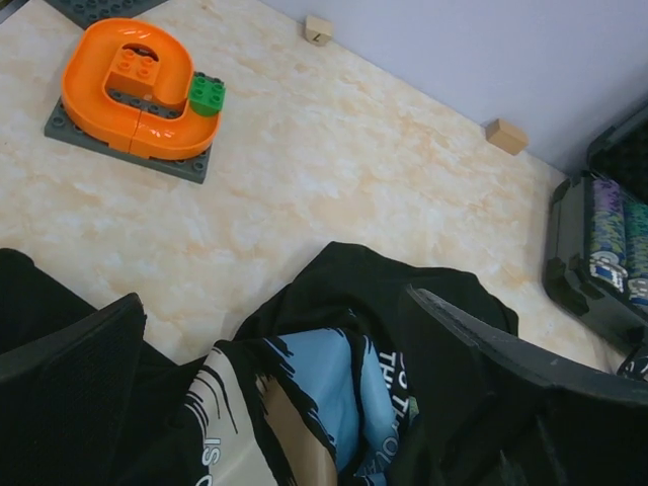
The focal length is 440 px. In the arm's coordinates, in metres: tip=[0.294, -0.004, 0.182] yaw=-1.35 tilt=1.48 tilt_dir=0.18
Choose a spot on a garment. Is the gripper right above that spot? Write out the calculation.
Garment: pixel (286, 410)
Going straight down, the gripper lands at: (189, 393)
Offset right in the image ≈ 0.060 m
Offset up in the image ≈ -0.003 m
Image right, in the arm's axes = (cos(yaw), sin(yaw)) = (cos(-1.35), sin(-1.35)) = (0.219, -0.976)
Image up, in the arm's axes = (-sin(yaw), cos(yaw)) = (0.976, 0.219)
Move = offset right × image right + offset up × image up = 0.060 × (0.219, -0.976) + (-0.003) × (0.976, 0.219) = (0.010, -0.059) m
Target = tip + move = (0.294, -0.004) + (0.010, -0.059) = (0.304, -0.063) m
Length of the move = √(0.010² + (-0.059)²) = 0.060 m
Lined up (within 0.02 m)? 0.060 ≥ 0.02, so no
